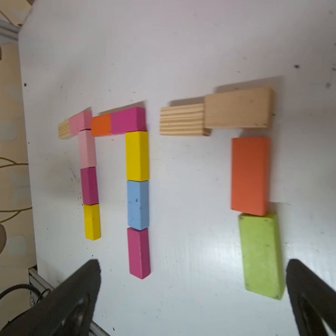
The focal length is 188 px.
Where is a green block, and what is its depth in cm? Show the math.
Pixel: (261, 253)
Endpoints: (258, 216), (266, 296)
Apparent size = √((266 - 258)² + (296 - 216)²) = 80 px
Real size ≈ 6.3 cm
Depth = focal length × real size / apparent size = 188 × 6.3 / 80 = 14.8 cm
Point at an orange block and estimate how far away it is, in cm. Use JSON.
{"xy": [248, 174], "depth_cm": 15.7}
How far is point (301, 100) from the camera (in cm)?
14.5
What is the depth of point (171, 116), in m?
0.203
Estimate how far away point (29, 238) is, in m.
0.639
